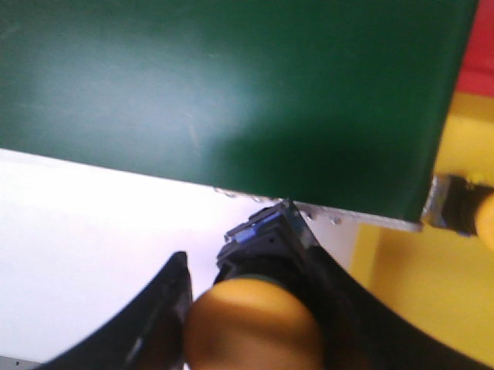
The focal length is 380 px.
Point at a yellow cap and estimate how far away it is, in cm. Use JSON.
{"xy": [245, 324], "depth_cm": 8.5}
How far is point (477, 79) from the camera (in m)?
0.24
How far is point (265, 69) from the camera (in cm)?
19.7
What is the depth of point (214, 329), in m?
0.09
